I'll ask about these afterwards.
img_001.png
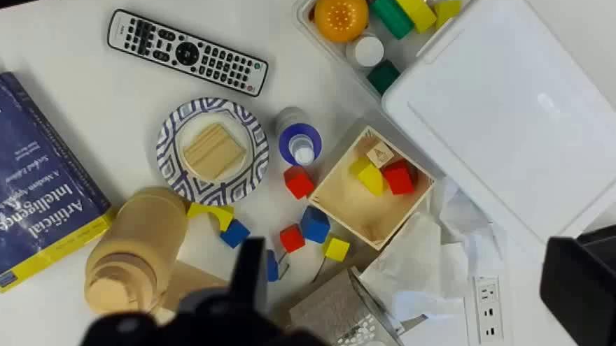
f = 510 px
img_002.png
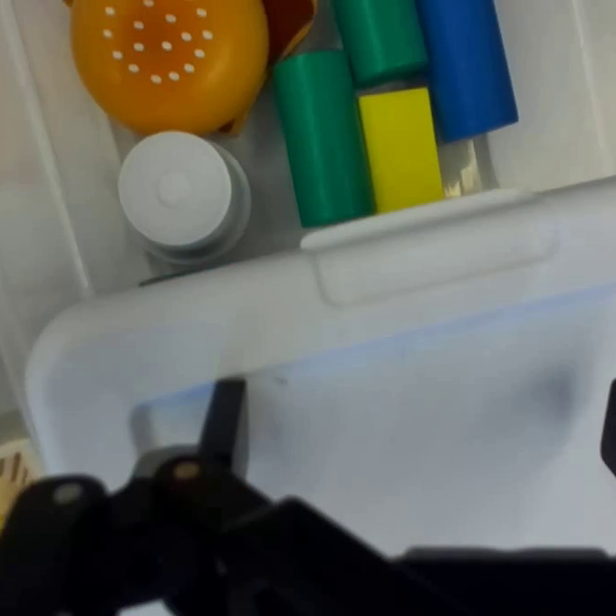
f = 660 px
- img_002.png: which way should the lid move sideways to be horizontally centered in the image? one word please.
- right
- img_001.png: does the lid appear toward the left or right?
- right
